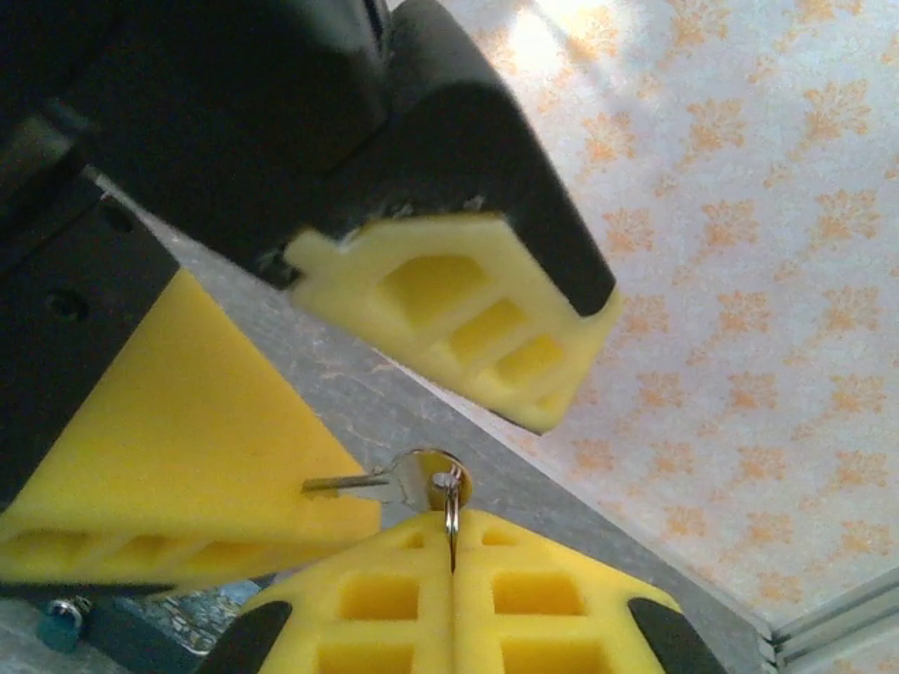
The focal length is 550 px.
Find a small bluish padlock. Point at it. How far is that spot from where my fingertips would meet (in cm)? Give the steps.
Where the fingertips would meet: pixel (457, 538), depth ≈ 9.3 cm
Small bluish padlock: pixel (61, 628), depth ≈ 31.9 cm
Ahead = object depth - fingertip depth = 31.9 - 9.3 = 22.6 cm
Right of the fingertips ≈ -23.2 cm
Down from the fingertips ≈ 13.8 cm
Straight-line distance = sqrt(ahead^2 + right^2 + down^2) = sqrt(22.6^2 + (-23.2)^2 + 13.8^2) = 35.2 cm
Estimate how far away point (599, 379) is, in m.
0.646
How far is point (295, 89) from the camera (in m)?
0.037
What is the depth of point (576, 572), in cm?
7.1
